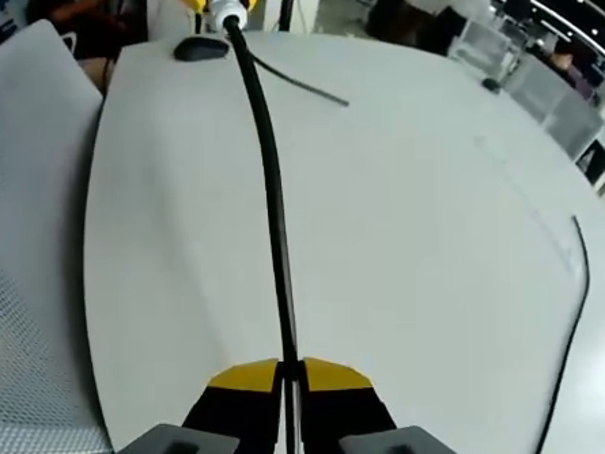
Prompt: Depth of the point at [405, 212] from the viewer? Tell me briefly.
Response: Maybe 11.2 in.

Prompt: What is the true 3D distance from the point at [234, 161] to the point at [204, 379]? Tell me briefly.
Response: Around 8.0 in.

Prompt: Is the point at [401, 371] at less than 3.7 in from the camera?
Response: No

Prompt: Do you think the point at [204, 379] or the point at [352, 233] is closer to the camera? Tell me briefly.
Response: Looks like the point at [204, 379].

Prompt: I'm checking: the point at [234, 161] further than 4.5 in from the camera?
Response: Yes

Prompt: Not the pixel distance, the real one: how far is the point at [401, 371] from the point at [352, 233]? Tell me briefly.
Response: The distance is about 4.9 in.

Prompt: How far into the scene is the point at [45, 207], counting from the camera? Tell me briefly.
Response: It's roughly 7.3 in from the lens.

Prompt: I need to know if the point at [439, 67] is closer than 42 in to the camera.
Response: Yes

